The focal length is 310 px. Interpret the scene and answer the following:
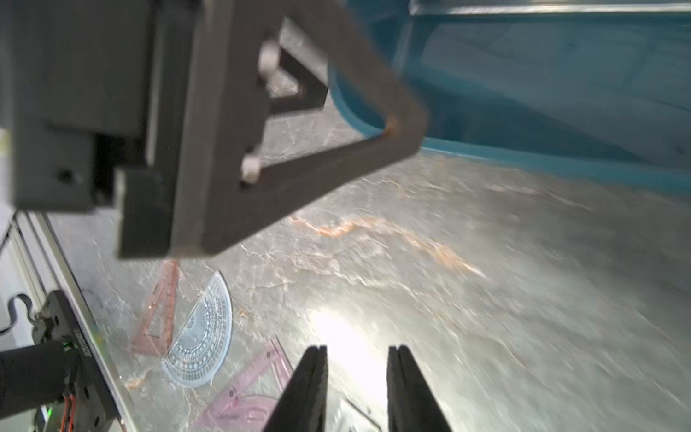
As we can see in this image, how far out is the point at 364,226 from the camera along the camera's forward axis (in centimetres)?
22.8

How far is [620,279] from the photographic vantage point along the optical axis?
15.9 centimetres

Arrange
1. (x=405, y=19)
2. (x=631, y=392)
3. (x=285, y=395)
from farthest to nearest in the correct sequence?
1. (x=405, y=19)
2. (x=631, y=392)
3. (x=285, y=395)

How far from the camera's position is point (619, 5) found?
16.4 cm

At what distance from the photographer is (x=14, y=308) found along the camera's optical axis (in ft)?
1.580

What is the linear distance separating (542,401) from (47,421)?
485 mm

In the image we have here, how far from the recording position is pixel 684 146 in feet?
0.488

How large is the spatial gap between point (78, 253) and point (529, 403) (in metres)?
0.516

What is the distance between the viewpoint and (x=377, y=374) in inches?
8.42

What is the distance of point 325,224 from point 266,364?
0.373ft

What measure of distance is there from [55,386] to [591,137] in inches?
21.23

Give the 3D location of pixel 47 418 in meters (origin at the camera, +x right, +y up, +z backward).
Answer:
(-0.325, -0.204, -0.364)

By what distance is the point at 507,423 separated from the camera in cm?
17.8

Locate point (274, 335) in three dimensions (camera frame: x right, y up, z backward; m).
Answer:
(-0.056, -0.088, -0.257)

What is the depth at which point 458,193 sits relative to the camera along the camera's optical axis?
19.9 centimetres

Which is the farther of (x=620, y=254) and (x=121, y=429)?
(x=121, y=429)

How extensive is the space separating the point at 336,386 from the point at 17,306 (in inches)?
21.16

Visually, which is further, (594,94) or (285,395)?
(594,94)

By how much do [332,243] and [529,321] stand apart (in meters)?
0.134

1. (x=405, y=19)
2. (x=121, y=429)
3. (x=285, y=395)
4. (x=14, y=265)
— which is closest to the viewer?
(x=285, y=395)

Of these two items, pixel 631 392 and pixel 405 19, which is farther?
pixel 405 19

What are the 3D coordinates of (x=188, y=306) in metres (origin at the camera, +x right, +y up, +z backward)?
(-0.150, -0.079, -0.308)

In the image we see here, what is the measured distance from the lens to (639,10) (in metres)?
0.160
